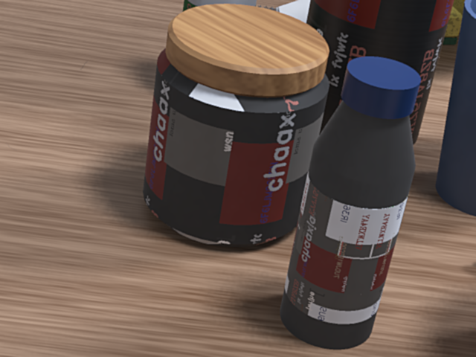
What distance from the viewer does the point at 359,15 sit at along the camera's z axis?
567 millimetres

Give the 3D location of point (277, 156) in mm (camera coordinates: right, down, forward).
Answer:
(19, -10, 489)

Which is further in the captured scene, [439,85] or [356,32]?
[439,85]

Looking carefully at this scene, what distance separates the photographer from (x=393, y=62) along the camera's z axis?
16.73 inches

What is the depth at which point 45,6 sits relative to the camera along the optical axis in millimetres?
746

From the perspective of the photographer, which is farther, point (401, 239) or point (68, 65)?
point (68, 65)

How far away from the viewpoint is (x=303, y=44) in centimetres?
49.7

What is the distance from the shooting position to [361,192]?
16.46 inches

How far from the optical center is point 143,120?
0.62 metres

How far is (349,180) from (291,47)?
10.0 cm

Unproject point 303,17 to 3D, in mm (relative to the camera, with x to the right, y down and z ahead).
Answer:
(44, -108, 692)

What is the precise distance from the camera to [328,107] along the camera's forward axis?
60.0cm

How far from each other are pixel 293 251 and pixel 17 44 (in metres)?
0.31

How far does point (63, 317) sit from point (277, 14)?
0.19 m

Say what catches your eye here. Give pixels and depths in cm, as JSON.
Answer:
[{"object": "jar", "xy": [234, 123], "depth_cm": 47.5}]

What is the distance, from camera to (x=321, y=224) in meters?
0.43

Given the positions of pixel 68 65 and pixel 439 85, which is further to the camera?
pixel 439 85

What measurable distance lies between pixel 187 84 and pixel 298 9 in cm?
23.6
